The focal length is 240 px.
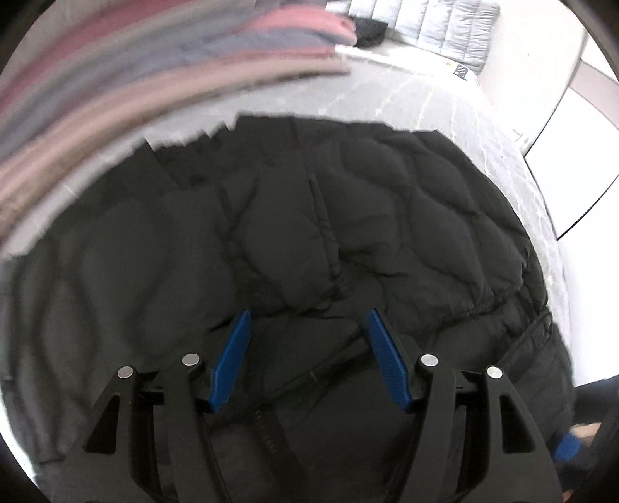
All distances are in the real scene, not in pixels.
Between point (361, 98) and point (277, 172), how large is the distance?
0.273 m

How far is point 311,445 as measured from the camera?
0.345 ft

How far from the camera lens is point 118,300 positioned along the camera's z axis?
0.125 meters

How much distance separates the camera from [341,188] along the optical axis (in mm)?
193

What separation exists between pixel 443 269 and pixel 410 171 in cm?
10.9

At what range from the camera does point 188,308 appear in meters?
0.136

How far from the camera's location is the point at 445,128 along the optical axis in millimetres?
338

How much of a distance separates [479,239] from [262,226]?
0.195 m

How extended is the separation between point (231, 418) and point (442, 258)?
186 mm

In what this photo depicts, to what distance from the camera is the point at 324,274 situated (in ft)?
0.510

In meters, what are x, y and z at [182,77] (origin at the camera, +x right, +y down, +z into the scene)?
(-0.185, -0.258, 0.245)

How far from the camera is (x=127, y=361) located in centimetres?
11.1

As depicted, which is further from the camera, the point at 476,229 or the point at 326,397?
the point at 476,229

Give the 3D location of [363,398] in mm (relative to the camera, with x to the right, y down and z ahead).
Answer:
(33, 88, 121)

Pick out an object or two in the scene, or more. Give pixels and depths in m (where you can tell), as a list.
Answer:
- grey bed cover (406, 101): 0.374 m
- light grey padded garment (444, 27)
- large black quilted puffer jacket (348, 216): 0.180 m

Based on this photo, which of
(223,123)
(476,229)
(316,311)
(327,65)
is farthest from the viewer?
(327,65)

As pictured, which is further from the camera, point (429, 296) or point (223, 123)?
point (223, 123)

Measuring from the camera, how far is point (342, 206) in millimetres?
184
